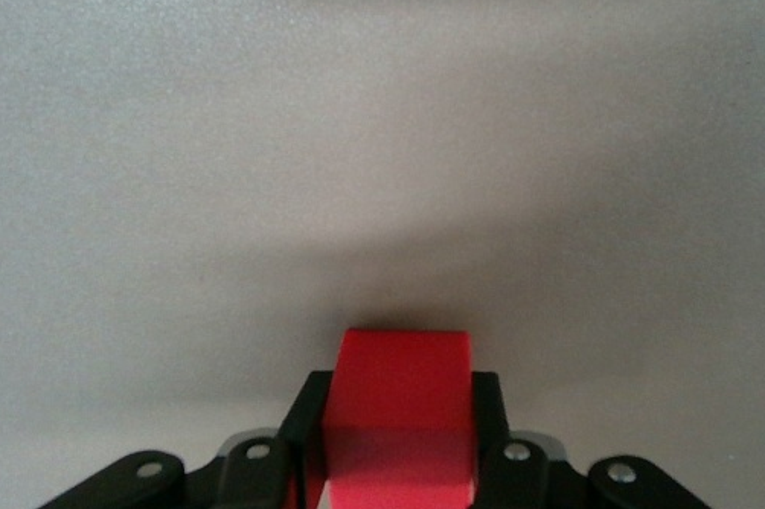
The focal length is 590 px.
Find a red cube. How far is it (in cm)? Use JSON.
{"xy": [398, 425], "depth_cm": 13.3}
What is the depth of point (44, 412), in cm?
17.7
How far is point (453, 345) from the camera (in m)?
0.155
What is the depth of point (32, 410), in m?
0.177
